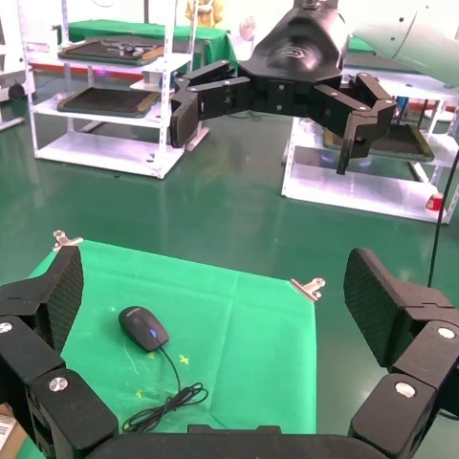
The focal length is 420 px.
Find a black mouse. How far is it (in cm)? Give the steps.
Pixel: (141, 325)
Endpoints: (131, 339), (154, 316)
Size in pixels = sqrt((154 - 131)^2 + (339 - 316)^2) = 33 px
Physical size ≈ 5.5 cm
Depth = focal length * physical size / size in pixels = 420 * 5.5 / 33 = 70.0 cm
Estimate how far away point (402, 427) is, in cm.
7.6
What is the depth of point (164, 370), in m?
0.69
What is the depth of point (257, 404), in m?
0.65
